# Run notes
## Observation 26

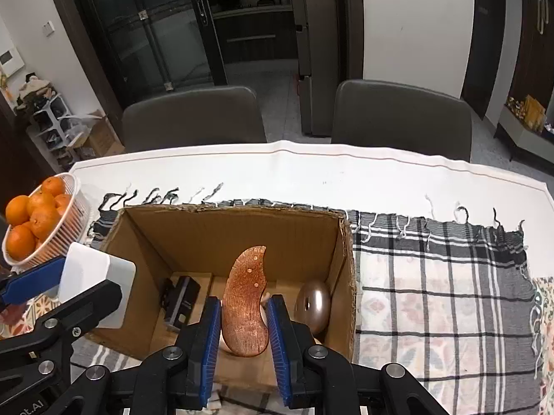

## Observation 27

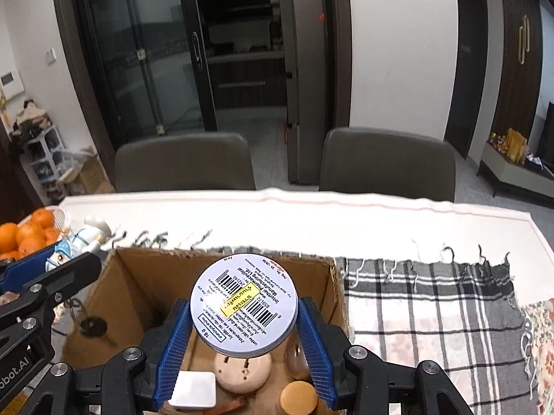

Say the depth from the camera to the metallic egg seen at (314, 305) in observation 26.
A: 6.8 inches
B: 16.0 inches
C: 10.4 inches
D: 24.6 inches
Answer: C
